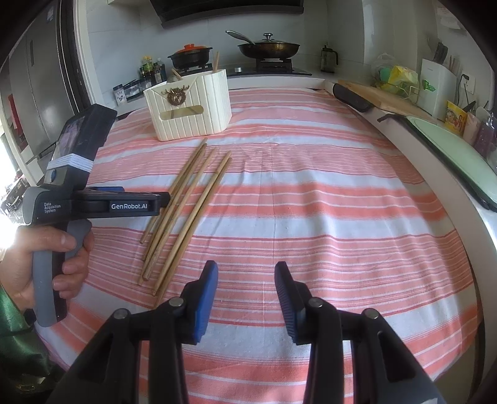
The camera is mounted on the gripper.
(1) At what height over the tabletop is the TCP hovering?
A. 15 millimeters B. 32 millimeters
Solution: B. 32 millimeters
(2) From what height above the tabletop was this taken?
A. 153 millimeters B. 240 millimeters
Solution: A. 153 millimeters
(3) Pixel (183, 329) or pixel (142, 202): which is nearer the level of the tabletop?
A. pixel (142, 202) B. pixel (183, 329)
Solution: A. pixel (142, 202)
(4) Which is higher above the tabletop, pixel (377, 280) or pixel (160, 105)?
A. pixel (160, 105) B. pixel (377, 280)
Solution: A. pixel (160, 105)
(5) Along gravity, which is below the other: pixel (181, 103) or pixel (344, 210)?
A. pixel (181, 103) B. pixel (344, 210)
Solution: B. pixel (344, 210)
